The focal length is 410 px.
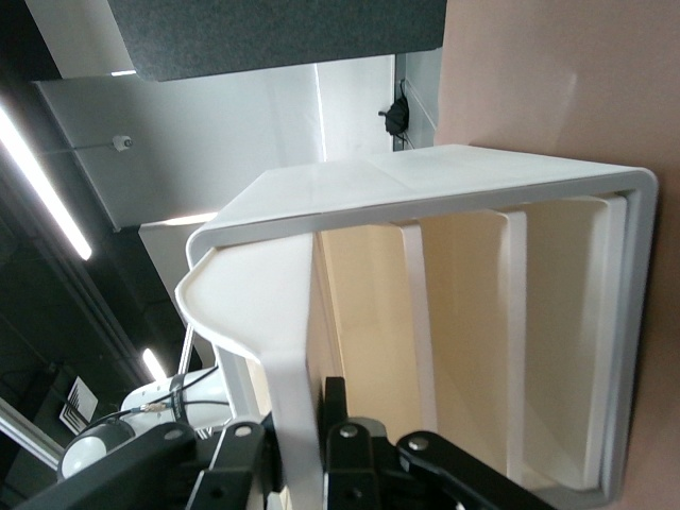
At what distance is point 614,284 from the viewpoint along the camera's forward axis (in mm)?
280

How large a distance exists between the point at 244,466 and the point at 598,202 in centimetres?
26.7

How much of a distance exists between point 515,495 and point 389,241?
0.208 metres

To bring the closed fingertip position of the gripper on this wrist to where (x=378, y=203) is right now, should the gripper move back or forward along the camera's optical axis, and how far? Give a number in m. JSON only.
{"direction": "forward", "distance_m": 0.090}

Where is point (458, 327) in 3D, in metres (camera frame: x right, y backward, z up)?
(0.096, -0.344, -0.057)

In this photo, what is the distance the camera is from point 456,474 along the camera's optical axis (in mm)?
98

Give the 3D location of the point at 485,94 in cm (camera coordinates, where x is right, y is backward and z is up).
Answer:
(17.2, -49.7, 20.1)

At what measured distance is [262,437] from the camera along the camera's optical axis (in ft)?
0.376

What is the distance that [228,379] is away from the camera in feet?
0.916

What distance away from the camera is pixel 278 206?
0.284 meters

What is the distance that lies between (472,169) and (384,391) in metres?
0.195

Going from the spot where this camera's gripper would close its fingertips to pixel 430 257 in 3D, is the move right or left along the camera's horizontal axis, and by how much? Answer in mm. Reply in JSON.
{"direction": "right", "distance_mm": 76}

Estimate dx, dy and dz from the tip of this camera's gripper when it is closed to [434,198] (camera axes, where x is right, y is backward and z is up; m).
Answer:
(0.065, -0.086, 0.100)

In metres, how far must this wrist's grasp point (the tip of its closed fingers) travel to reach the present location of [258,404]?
0.142

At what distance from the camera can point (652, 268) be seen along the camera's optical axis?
0.891 feet

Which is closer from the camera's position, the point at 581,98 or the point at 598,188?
the point at 598,188

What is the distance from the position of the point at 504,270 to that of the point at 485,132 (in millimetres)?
293

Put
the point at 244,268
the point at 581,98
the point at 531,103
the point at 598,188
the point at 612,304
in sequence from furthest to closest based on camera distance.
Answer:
1. the point at 531,103
2. the point at 581,98
3. the point at 612,304
4. the point at 598,188
5. the point at 244,268

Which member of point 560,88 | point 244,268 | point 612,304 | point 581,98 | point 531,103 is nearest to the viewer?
point 244,268

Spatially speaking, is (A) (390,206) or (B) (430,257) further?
(B) (430,257)

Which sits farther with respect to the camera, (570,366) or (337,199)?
(570,366)

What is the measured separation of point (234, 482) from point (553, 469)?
1.206 feet

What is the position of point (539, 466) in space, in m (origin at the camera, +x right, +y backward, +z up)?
(0.173, -0.361, -0.183)

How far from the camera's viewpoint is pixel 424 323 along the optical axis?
27.7cm

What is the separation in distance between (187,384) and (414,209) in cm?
51.8

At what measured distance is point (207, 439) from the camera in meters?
0.113

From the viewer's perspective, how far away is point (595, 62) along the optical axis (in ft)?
0.987
